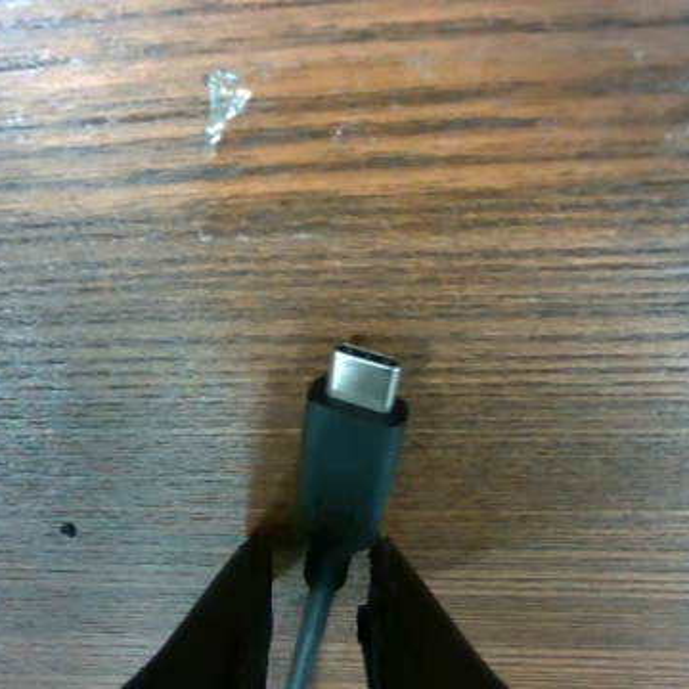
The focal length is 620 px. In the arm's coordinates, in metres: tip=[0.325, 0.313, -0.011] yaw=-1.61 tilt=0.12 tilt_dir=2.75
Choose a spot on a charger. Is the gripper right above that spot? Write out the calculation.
Charger: pixel (353, 450)
Going straight down, the gripper lands at: (319, 570)
Gap right in the picture ~ 0.004 m
Gap up in the picture ~ 0.025 m
Picture right, in the arm's axes = (cos(yaw), sin(yaw)) = (cos(-1.61), sin(-1.61)) = (-0.039, -0.999)
Picture up, in the arm's axes = (-sin(yaw), cos(yaw)) = (0.999, -0.039)
Move = gap right * picture right + gap up * picture up = 0.004 * (-0.039, -0.999) + 0.025 * (0.999, -0.039) = (0.025, -0.005) m
Target = tip + move = (0.325, 0.313) + (0.025, -0.005) = (0.350, 0.308) m
Length of the move = sqrt(0.025**2 + (-0.005)**2) = 0.025 m
Lined up (within 0.02 m)? 0.025 >= 0.02, so no
